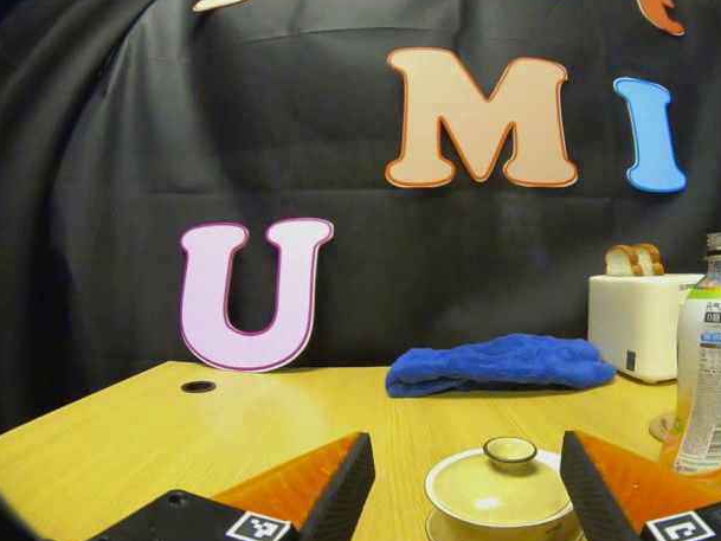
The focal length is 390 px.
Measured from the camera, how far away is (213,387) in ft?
1.632

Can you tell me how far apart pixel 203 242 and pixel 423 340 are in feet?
1.459

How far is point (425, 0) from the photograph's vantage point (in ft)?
2.108

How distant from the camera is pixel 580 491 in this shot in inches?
3.60

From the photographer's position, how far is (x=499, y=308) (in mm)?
634

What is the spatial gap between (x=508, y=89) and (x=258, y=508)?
2.530 ft

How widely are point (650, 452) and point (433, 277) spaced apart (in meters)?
0.475

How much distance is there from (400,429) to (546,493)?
24.6 centimetres

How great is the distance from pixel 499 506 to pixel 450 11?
0.929m

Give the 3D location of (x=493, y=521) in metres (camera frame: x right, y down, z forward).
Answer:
(0.047, 0.123, 0.122)

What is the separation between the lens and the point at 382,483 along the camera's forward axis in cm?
25.3

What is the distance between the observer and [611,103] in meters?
0.612

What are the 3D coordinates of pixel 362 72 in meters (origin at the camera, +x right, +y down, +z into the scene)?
(-0.021, -0.428, 0.644)

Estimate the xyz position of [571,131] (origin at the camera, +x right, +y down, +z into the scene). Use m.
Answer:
(0.397, -0.318, 0.614)

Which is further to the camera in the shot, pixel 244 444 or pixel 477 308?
pixel 477 308

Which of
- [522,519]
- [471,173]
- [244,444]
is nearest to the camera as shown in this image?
[522,519]

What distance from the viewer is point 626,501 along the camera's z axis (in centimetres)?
6.8

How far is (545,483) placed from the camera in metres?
0.136

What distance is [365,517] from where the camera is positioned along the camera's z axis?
8.11 inches

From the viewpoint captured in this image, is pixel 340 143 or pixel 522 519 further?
pixel 340 143

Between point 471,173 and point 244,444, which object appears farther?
point 471,173

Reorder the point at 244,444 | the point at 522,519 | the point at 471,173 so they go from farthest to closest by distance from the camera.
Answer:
the point at 471,173 → the point at 244,444 → the point at 522,519

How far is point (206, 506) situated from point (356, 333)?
0.579 meters
